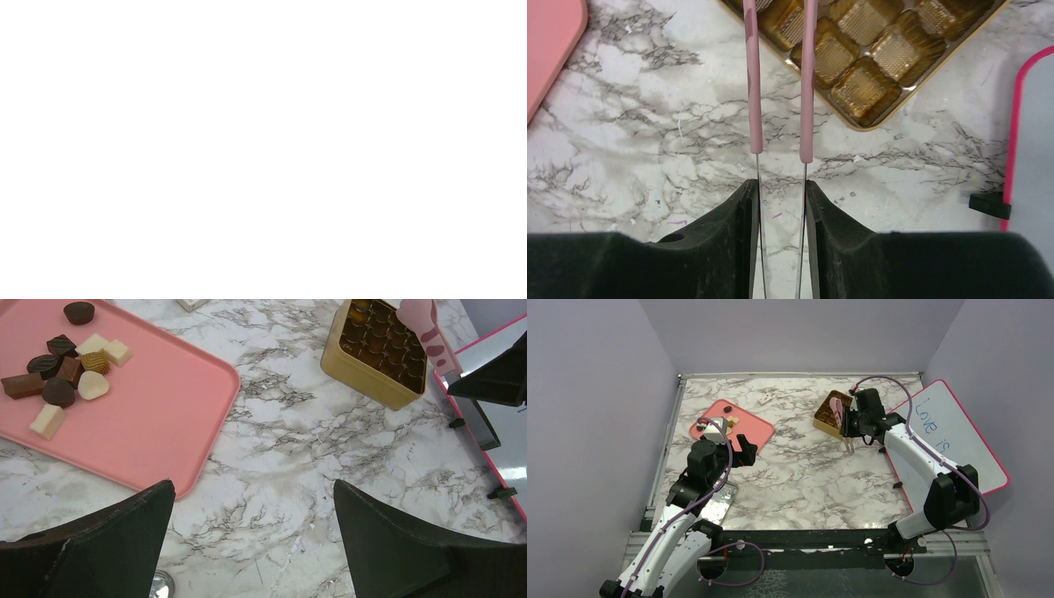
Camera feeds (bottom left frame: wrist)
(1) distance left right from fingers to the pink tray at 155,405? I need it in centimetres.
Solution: left 13.8
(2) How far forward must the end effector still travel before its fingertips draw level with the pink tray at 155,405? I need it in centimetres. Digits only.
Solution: 19.7
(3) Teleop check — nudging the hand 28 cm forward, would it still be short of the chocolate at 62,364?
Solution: No
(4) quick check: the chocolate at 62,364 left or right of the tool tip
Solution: left
